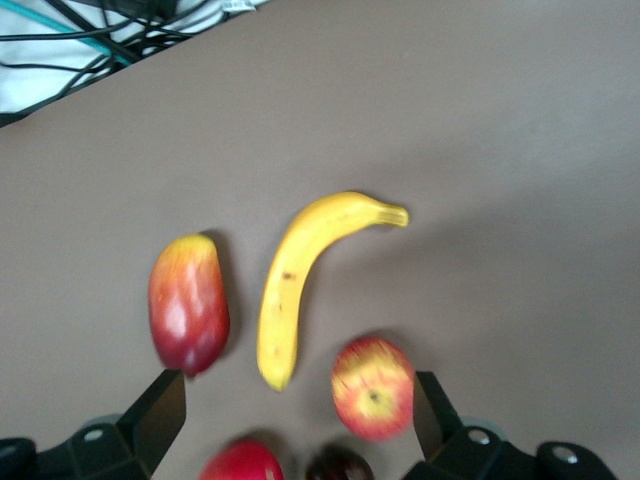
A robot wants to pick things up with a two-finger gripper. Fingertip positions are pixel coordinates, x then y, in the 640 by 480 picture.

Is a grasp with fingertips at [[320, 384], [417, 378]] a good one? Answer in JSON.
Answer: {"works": true}

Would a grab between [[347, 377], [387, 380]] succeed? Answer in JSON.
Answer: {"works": false, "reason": "too_narrow"}

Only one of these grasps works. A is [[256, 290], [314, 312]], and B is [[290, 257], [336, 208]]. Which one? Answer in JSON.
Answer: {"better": "A", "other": "too_narrow"}

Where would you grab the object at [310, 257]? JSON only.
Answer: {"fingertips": [[267, 246], [321, 286]]}

